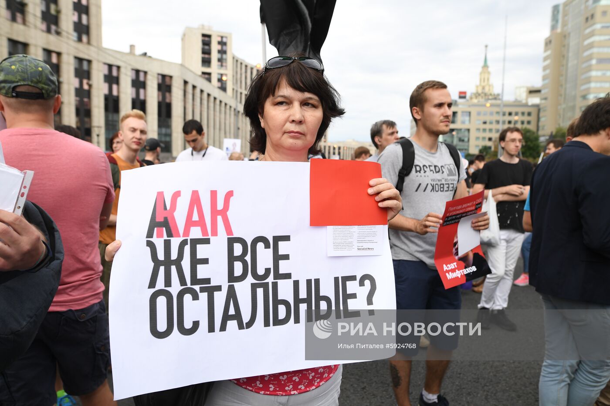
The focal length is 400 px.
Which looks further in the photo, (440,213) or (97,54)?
(97,54)

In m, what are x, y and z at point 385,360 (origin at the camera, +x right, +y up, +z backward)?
(0.74, -1.46, -3.72)

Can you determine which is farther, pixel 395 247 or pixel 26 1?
pixel 26 1

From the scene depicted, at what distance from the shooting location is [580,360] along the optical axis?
230cm

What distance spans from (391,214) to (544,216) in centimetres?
140

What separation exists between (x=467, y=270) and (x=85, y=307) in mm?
2224

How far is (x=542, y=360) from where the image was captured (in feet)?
12.3

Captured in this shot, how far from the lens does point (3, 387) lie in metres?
1.69

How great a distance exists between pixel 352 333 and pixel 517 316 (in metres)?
4.18

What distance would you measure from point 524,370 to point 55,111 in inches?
159

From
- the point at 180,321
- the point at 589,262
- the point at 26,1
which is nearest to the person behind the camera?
the point at 180,321

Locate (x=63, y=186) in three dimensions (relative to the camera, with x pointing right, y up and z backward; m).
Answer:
(-1.14, 0.08, -1.91)

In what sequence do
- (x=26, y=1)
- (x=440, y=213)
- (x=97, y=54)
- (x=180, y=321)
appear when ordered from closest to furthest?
(x=180, y=321)
(x=440, y=213)
(x=26, y=1)
(x=97, y=54)

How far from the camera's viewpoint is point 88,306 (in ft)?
6.52

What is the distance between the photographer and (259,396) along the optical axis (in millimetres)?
1377

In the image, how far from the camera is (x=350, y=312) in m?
1.49

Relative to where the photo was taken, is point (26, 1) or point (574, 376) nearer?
point (574, 376)

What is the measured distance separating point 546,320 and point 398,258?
0.97 m

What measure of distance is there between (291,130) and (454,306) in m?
1.87

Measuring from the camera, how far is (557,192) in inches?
91.4

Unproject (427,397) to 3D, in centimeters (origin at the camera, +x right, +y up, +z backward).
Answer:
(84, -133, -277)

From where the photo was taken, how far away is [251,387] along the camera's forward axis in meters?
1.39

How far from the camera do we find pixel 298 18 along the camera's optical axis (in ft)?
7.68
